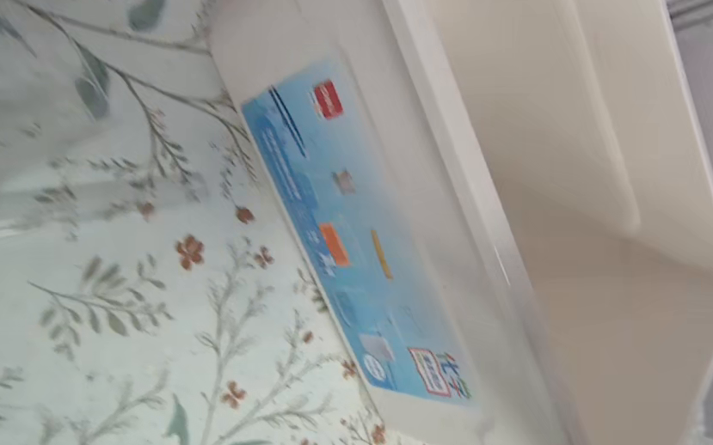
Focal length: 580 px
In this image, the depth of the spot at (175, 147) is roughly 12.9 in.
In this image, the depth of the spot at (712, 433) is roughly 31.0 in.
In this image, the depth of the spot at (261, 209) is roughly 14.1 in.
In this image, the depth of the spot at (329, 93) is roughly 10.6 in.
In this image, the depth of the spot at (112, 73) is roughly 12.2 in.
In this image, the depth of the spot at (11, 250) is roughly 10.8 in.
